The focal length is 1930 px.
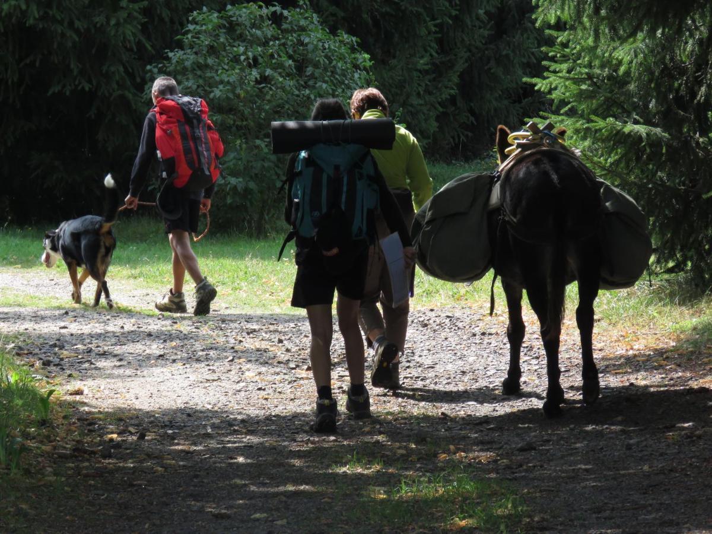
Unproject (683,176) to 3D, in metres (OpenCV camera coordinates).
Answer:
(3.08, -0.85, 18.17)

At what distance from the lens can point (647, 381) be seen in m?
13.7

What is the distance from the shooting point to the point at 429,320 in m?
20.4

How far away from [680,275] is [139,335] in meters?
5.61

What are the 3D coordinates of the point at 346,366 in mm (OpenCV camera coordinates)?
(-82, 833, 16109)

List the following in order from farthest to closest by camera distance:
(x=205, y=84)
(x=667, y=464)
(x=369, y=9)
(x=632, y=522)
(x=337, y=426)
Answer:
1. (x=369, y=9)
2. (x=205, y=84)
3. (x=337, y=426)
4. (x=667, y=464)
5. (x=632, y=522)

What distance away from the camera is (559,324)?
38.6 feet

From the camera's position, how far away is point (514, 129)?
2445 inches

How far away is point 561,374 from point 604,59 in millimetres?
4416

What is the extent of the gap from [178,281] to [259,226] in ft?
56.5

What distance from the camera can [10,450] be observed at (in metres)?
9.58

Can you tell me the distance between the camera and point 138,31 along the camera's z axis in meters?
36.0

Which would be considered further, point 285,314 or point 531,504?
point 285,314

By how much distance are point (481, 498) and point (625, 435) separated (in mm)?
2468

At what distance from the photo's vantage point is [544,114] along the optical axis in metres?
19.9

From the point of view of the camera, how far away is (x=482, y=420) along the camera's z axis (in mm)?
12195

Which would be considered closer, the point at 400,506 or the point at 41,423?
the point at 400,506

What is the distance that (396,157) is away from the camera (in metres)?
13.7

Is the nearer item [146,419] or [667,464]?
[667,464]

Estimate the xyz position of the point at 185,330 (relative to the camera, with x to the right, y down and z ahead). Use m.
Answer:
(-1.64, 0.61, 18.55)

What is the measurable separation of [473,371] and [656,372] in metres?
1.82

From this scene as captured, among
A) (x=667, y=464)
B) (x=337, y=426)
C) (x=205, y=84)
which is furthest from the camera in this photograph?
(x=205, y=84)

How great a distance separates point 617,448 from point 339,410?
2854 millimetres
